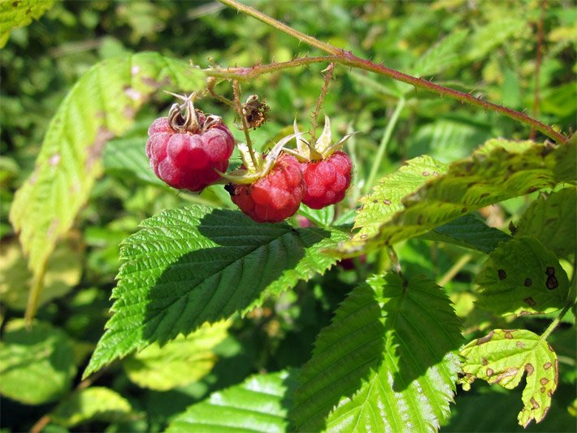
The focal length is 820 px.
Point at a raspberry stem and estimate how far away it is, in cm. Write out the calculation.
Location: (244, 124)
Edges: (233, 81), (257, 169)
Size in pixels = √((257 − 233)² + (169 − 81)²) = 91 px
Actual size ≈ 1.9 cm
Depth = focal length × actual size ÷ size in pixels = 820 × 1.9 ÷ 91 = 17.1 cm
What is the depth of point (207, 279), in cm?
18.0
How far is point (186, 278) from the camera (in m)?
0.180
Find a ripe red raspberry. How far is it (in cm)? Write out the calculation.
Location: (188, 149)
Edges: (146, 144), (231, 153)
Size in pixels = √((231 − 146)² + (153 − 144)²) = 85 px
Actual size ≈ 1.8 cm
Depth = focal length × actual size ÷ size in pixels = 820 × 1.8 ÷ 85 = 17.4 cm
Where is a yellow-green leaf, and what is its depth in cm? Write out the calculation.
Location: (85, 145)
Edges: (27, 316), (149, 53)
Size in pixels = √((149 − 27)² + (316 − 53)²) = 290 px
Actual size ≈ 5.8 cm
Depth = focal length × actual size ÷ size in pixels = 820 × 5.8 ÷ 290 = 16.4 cm
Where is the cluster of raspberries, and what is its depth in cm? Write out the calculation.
Location: (257, 196)
Edges: (146, 144), (343, 196)
Size in pixels = √((343 − 146)² + (196 − 144)²) = 204 px
Actual size ≈ 4.4 cm
Depth = focal length × actual size ÷ size in pixels = 820 × 4.4 ÷ 204 = 17.7 cm
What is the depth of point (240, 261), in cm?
18.7
